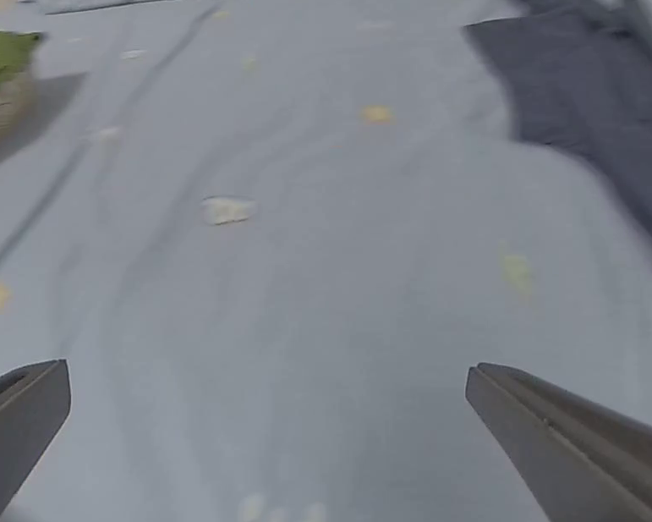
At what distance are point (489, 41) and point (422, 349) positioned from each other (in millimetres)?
466

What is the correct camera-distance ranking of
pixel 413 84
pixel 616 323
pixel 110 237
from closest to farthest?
pixel 616 323 → pixel 110 237 → pixel 413 84

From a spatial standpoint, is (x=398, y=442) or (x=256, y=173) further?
(x=256, y=173)

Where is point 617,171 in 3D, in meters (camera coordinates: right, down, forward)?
(0.260, -0.067, 0.351)

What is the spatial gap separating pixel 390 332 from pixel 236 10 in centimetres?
68.3

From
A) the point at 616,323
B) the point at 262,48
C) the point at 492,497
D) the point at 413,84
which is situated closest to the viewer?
the point at 492,497

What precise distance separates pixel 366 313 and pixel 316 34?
0.48 meters

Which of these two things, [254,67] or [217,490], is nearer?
[217,490]

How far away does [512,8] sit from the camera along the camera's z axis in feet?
2.06

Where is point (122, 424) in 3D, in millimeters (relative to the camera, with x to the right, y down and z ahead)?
(-124, 108, 259)

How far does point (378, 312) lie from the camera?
0.31 meters

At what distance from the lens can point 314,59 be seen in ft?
1.81

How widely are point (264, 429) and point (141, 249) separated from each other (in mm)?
186

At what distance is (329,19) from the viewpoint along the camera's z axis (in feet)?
2.10

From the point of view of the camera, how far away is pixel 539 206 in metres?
0.36

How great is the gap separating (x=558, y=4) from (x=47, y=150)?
759 millimetres

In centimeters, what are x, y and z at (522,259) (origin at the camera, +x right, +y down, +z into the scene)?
(14.9, 0.3, 32.7)

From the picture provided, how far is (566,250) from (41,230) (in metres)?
0.46

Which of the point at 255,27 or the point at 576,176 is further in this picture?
the point at 255,27

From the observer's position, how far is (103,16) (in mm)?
783

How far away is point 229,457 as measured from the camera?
249 millimetres

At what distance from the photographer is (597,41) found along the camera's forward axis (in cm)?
51.6

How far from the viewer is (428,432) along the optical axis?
0.841 ft
